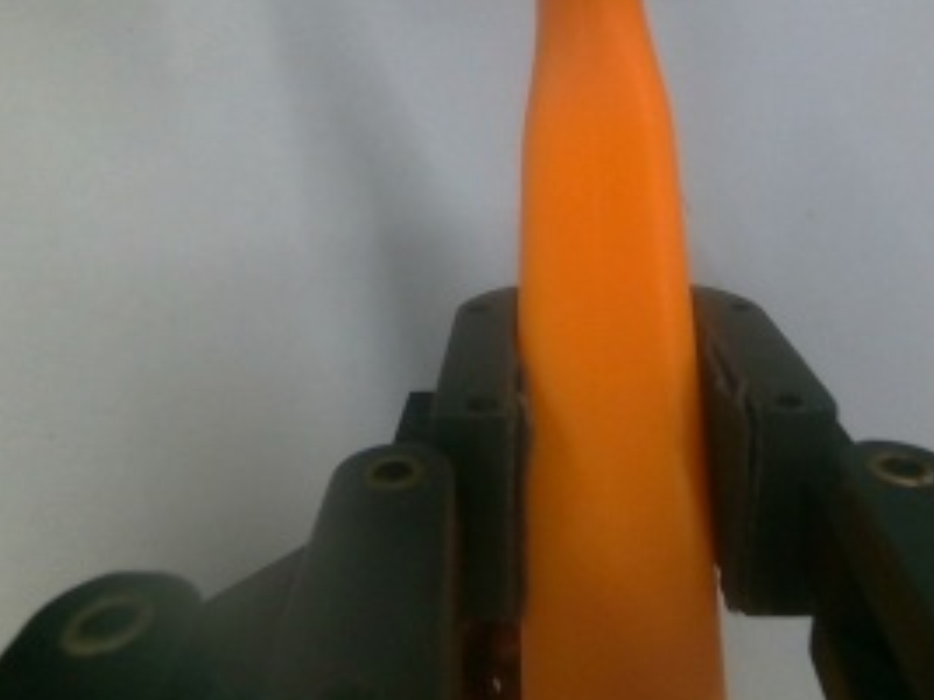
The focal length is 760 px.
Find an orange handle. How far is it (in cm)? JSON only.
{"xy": [624, 666], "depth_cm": 7.3}
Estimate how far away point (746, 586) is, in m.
0.08
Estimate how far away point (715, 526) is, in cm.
8.2
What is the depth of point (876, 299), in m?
0.18
